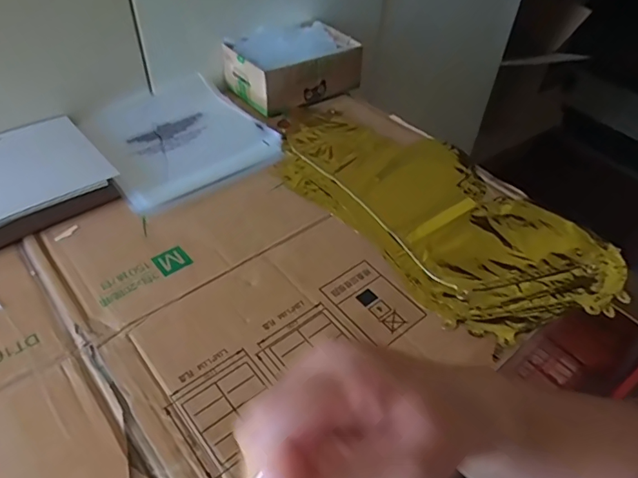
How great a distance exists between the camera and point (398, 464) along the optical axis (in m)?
0.175

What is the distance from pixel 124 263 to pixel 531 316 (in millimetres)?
422

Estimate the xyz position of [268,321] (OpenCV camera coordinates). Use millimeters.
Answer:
(-49, 80, 464)

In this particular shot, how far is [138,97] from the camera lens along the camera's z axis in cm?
73.2

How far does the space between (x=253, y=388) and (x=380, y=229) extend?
235mm

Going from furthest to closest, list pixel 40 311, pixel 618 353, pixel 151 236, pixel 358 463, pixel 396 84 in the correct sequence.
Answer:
pixel 396 84
pixel 618 353
pixel 151 236
pixel 40 311
pixel 358 463

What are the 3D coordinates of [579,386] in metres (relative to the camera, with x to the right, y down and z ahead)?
(0.500, 0.284, 0.928)

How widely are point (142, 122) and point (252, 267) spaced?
0.350 meters

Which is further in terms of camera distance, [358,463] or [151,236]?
[151,236]

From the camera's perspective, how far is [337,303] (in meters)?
0.486

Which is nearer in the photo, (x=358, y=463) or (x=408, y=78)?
(x=358, y=463)

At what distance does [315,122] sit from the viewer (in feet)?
2.342

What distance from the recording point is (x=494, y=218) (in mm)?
598

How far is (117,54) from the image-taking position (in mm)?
719

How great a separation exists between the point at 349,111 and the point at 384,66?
1.274 ft

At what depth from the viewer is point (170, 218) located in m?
0.558

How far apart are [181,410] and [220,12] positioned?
0.719 metres

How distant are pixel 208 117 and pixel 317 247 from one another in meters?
0.296

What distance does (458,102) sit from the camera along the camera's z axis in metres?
1.226

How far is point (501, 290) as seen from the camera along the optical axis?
0.510 meters

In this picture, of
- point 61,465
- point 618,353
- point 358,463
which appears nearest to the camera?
point 358,463

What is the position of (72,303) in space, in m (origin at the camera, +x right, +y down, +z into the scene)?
(-0.241, 0.063, 0.472)

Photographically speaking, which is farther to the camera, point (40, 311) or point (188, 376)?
point (40, 311)
